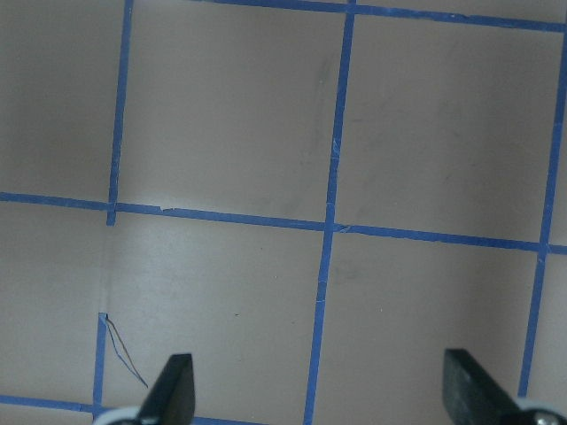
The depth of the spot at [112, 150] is 46.2cm.
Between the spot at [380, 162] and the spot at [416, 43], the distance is 13.3cm.
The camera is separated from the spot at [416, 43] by 44.6cm.
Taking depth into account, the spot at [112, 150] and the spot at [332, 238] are 26.6cm apart.
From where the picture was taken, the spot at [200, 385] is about 47.5cm away.
